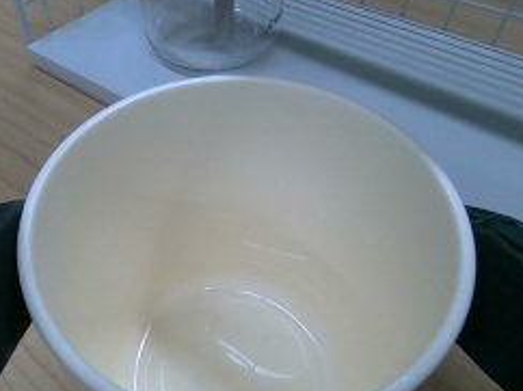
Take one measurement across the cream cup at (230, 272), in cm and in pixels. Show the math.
Real size ~ 7.2 cm
Endpoints: (20, 272), (472, 272)
Size in the image = 472 - 20 = 452 px
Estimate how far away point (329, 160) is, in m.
0.11
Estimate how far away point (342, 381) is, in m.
0.12
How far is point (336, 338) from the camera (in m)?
0.13
